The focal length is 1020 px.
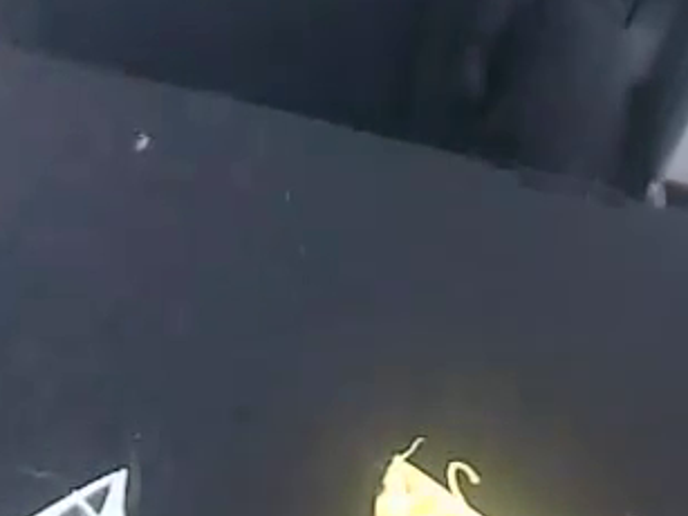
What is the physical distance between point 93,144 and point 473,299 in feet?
0.578

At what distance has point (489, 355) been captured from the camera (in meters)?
0.381

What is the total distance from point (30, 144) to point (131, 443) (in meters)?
0.172

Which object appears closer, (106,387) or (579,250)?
(106,387)

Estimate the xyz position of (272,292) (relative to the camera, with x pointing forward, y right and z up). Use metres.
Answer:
(0.383, -0.027, -0.013)

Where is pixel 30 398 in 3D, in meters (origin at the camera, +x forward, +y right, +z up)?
(0.317, -0.101, -0.045)

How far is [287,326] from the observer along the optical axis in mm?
369

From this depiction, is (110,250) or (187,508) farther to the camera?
(110,250)

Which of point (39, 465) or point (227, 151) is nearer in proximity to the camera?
point (39, 465)

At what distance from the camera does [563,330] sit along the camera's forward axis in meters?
0.402

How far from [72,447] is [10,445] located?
1.9 centimetres

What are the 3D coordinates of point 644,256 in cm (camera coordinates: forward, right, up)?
(45.3, 12.8, 0.0)

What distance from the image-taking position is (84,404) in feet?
1.050

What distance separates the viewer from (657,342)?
16.12 inches

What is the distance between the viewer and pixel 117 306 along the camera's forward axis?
35.9 centimetres

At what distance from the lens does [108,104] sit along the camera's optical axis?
18.32 inches

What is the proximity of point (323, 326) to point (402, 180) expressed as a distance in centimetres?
11.2

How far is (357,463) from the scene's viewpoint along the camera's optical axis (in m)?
0.325

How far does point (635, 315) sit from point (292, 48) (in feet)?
1.105

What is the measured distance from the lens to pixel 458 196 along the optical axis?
1.512 feet

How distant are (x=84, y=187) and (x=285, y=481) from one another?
0.165 metres
